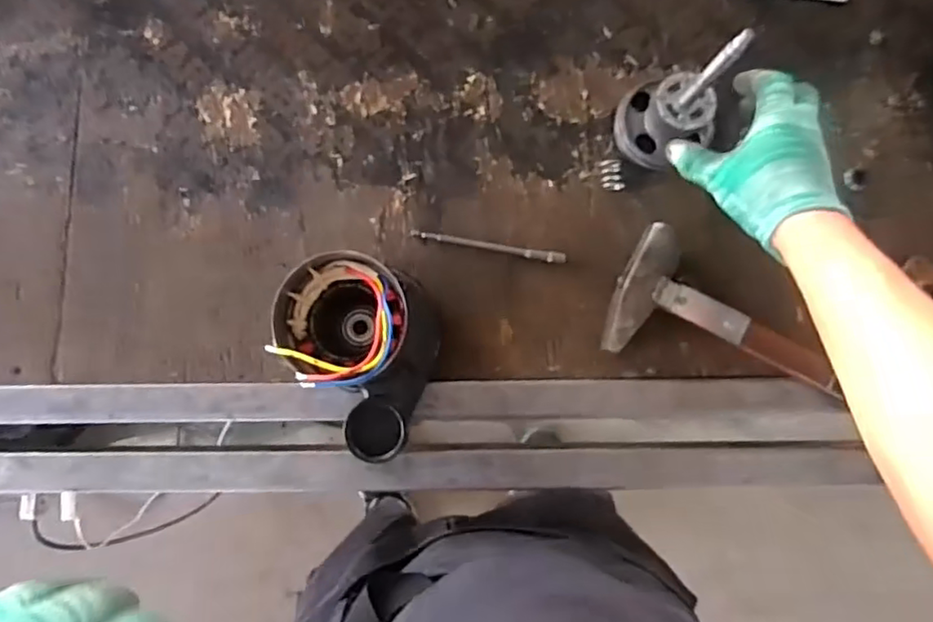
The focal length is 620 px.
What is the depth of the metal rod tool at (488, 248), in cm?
59.9
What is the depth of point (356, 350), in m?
0.453
